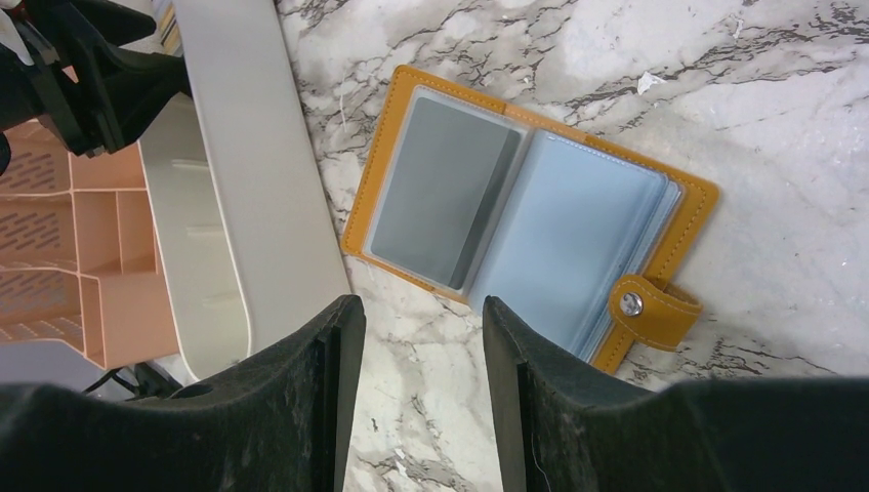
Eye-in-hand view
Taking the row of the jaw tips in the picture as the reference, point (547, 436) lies below it.
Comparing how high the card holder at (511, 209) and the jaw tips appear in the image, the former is higher.
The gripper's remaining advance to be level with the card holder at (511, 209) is 7 cm.
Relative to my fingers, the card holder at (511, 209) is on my right.
